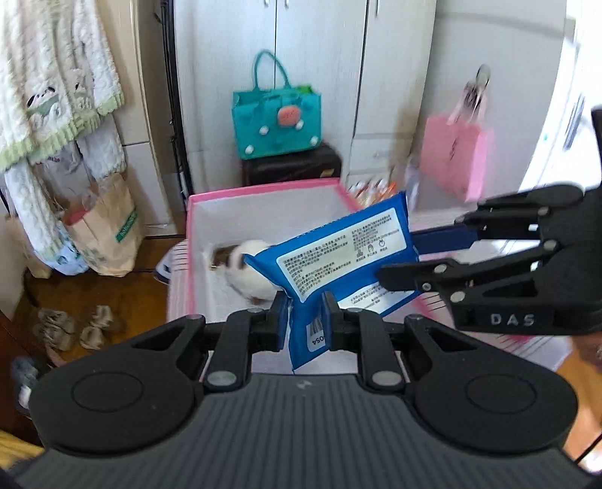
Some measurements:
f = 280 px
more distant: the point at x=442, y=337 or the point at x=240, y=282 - the point at x=240, y=282
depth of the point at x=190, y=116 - 90.1 centimetres
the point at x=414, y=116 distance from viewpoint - 117.0 centimetres
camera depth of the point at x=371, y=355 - 7.1 centimetres
